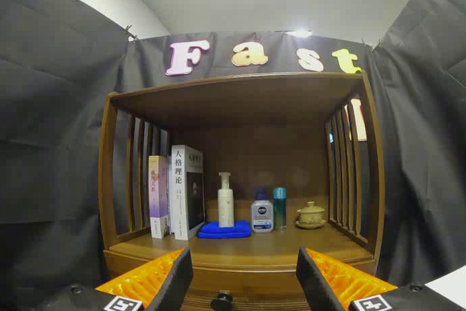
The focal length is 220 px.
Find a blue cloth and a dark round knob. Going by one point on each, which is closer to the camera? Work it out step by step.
Blue cloth: at (211, 231), depth: about 52.7 cm
Dark round knob: at (220, 304), depth: about 31.1 cm
Comparison: 31.1 < 52.7
Closer: dark round knob
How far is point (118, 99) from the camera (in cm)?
42.3
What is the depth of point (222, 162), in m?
0.712
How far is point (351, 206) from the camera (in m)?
0.461
